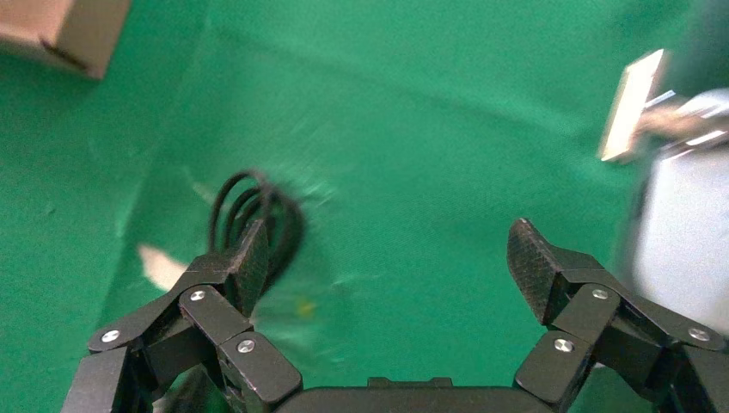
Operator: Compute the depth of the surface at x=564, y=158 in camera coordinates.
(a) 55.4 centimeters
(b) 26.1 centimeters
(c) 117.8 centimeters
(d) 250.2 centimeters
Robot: b
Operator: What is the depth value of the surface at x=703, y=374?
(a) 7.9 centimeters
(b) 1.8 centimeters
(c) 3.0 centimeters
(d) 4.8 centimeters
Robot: a
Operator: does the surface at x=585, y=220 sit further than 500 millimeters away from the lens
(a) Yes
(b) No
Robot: b
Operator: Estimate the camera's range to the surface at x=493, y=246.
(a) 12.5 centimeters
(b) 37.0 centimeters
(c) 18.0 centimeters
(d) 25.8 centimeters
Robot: d
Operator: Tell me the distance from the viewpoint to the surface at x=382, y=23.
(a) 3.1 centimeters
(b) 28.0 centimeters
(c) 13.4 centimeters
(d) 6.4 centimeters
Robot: b
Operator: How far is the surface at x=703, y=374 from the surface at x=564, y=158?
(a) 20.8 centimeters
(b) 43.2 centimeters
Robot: a
